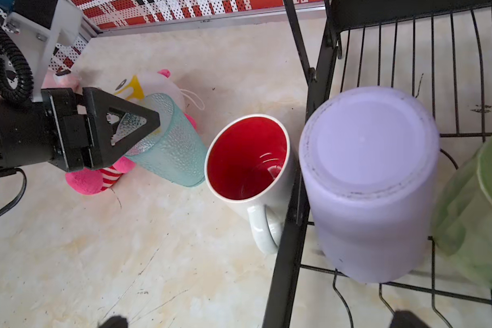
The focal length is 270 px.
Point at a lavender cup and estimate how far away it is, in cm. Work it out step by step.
Pixel: (370, 183)
Edges: (303, 177), (433, 190)
Apparent size = sqrt((433 - 303)**2 + (190 - 177)**2) = 131 px
Actual size ~ 5.7 cm
Depth = focal length * actual size / apparent size = 270 * 5.7 / 131 = 11.7 cm
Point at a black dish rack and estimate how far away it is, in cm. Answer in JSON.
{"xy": [286, 280], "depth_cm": 20.9}
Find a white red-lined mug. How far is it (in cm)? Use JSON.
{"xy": [248, 168], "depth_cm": 29.5}
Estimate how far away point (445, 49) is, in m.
0.300
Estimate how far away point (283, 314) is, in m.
0.205
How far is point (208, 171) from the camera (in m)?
0.252
